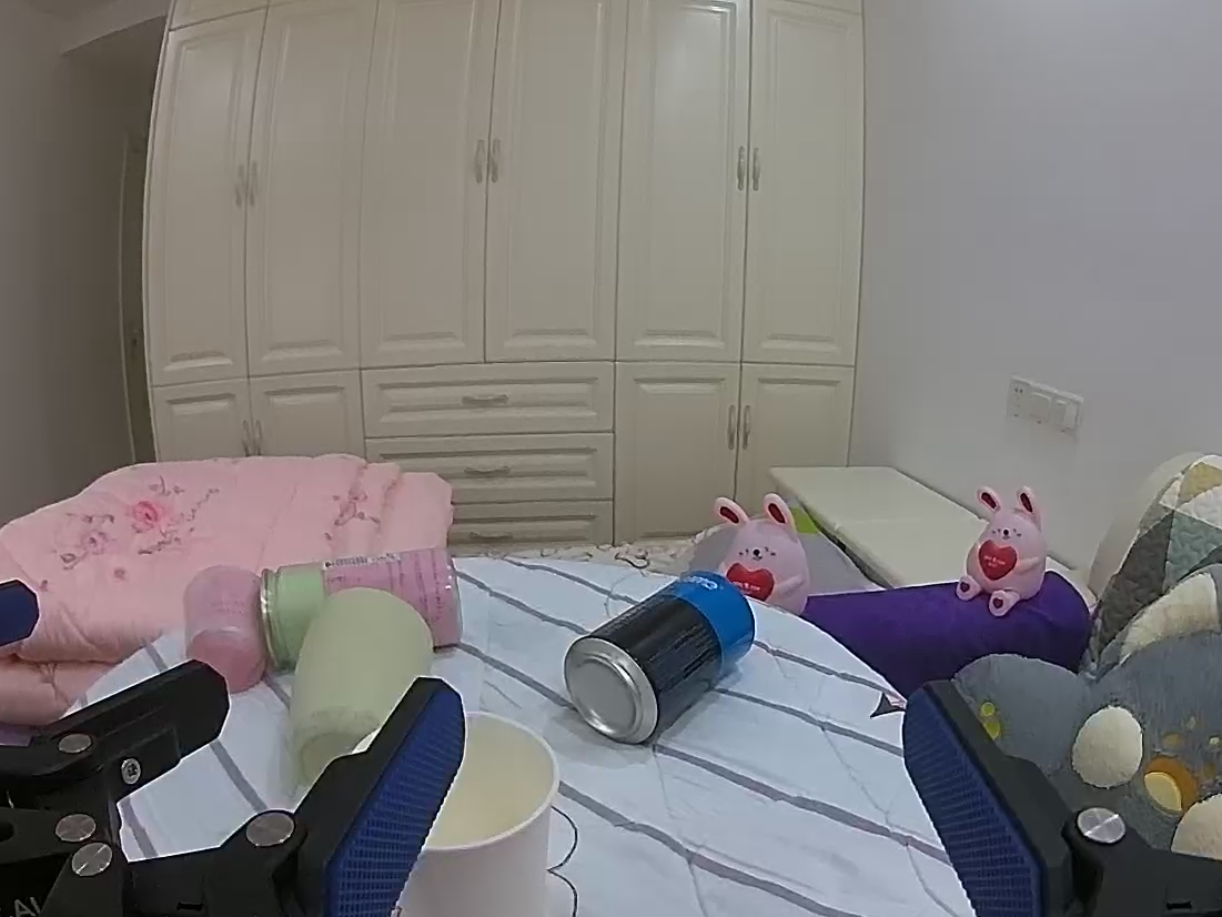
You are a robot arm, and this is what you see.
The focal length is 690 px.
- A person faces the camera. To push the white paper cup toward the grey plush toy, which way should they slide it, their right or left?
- left
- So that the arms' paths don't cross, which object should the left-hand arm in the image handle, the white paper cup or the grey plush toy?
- the white paper cup
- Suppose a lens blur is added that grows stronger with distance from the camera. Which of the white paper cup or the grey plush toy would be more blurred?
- the grey plush toy
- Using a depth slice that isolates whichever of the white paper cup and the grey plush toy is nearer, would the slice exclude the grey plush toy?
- yes
